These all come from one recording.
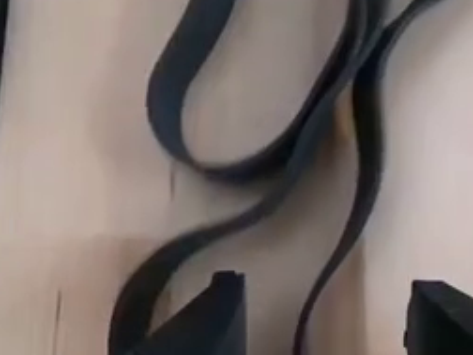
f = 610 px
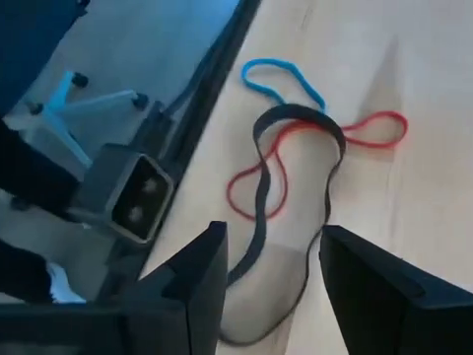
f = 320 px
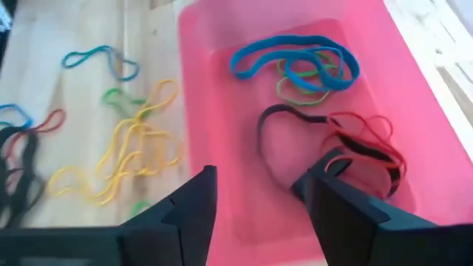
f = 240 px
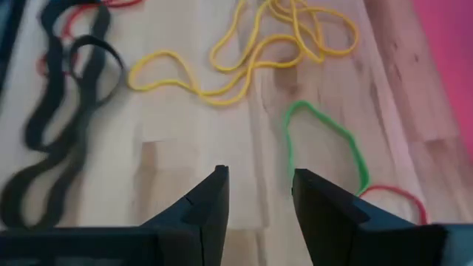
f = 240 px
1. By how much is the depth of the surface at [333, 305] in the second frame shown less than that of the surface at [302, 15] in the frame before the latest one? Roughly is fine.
0.19 m
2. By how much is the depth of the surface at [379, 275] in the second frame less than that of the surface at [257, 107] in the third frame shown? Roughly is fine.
0.20 m
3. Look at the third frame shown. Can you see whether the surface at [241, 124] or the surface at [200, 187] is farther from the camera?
the surface at [241, 124]
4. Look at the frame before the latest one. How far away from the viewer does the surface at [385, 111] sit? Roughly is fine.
0.23 m
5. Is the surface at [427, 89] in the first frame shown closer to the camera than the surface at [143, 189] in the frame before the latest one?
yes
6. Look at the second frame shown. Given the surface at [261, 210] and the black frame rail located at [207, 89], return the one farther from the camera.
the black frame rail located at [207, 89]
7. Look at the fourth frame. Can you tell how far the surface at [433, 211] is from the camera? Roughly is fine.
0.13 m
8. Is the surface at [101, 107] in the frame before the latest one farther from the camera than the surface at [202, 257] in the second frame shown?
yes
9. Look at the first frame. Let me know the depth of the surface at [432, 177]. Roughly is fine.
0.13 m
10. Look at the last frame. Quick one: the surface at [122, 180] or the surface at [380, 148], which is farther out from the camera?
the surface at [122, 180]
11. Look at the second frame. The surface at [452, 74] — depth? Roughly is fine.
0.22 m
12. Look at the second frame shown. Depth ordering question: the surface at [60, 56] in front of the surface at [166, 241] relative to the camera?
no
